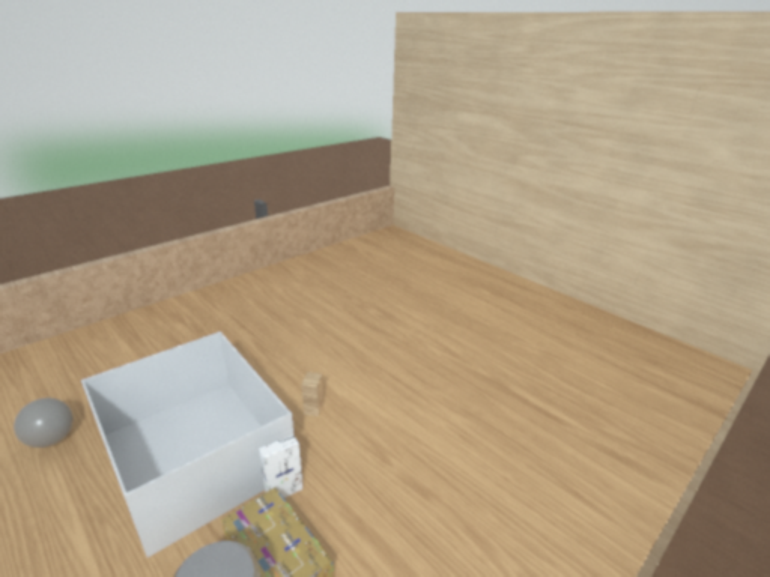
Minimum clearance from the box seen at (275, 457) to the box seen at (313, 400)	116 mm
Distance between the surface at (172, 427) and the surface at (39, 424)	161 mm
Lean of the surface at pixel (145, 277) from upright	0°
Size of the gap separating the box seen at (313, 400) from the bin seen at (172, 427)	61 mm
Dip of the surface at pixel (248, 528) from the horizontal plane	0°
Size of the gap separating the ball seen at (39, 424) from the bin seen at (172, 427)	34 mm
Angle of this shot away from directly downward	61°
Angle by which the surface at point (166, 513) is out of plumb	0°
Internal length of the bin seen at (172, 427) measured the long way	217 mm
